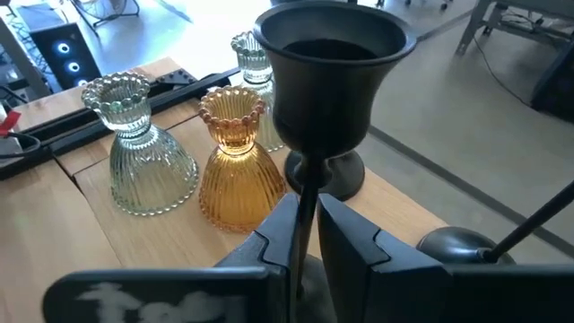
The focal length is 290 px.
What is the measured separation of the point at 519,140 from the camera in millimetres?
1786

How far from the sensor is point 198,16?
3.007 m

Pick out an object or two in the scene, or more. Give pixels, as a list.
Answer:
- black candle stick holder (327,62)
- clear glass holder (135,153)
- amber glass holder (235,166)

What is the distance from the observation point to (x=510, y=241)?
156mm

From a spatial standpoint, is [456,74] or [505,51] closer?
[456,74]

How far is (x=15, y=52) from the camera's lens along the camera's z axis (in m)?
1.131

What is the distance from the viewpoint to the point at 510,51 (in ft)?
8.439

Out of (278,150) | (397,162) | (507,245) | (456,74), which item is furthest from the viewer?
(456,74)

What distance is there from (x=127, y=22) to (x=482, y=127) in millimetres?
3245

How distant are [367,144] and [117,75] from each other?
1667 mm

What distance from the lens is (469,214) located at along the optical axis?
1.407 meters

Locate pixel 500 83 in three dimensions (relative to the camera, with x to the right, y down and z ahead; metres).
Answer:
(1.670, -0.600, 2.228)

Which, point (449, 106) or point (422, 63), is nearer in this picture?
point (449, 106)

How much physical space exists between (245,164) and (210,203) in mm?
44

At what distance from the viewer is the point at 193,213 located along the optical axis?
0.733 feet

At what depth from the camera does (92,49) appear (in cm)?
249.0

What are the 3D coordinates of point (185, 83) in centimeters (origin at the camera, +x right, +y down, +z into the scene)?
(-19.7, -15.2, 56.7)

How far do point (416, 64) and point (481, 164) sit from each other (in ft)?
3.790
